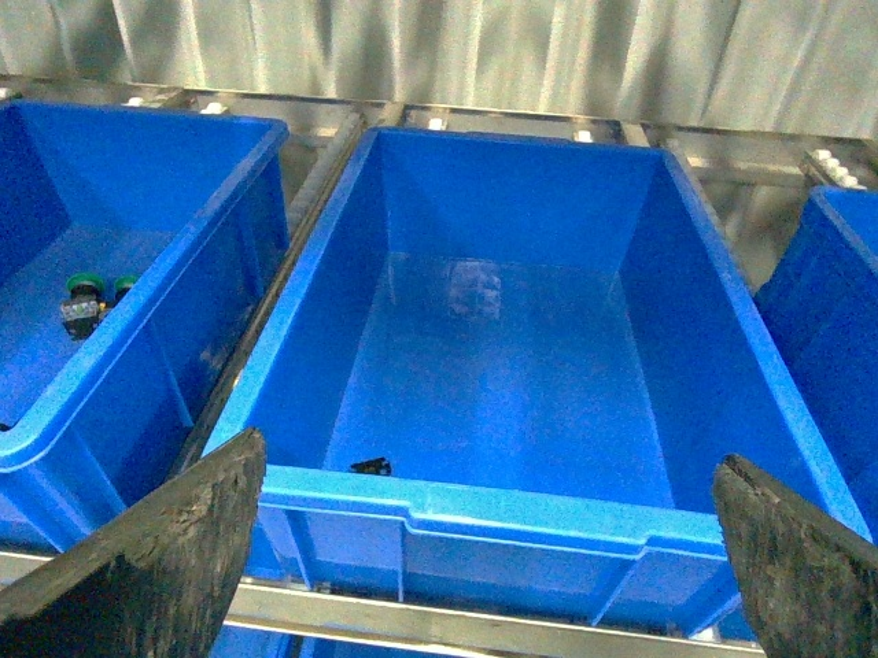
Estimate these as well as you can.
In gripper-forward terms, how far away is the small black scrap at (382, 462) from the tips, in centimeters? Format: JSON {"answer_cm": 28.8}
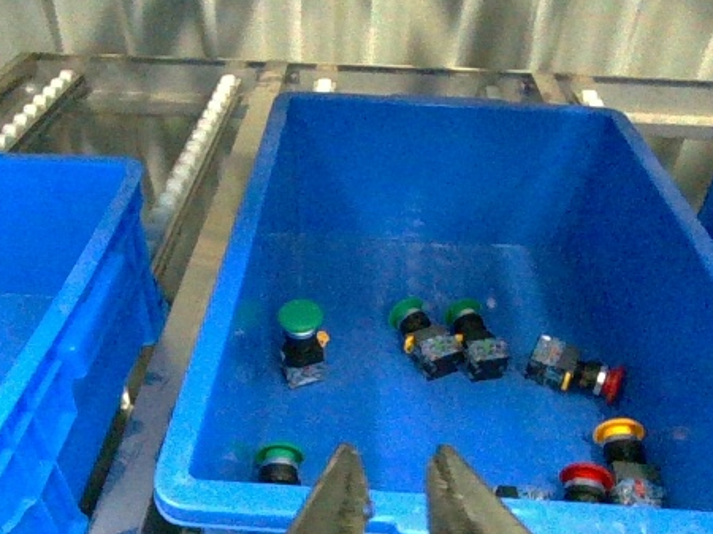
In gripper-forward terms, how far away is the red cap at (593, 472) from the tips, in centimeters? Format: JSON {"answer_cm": 26.7}
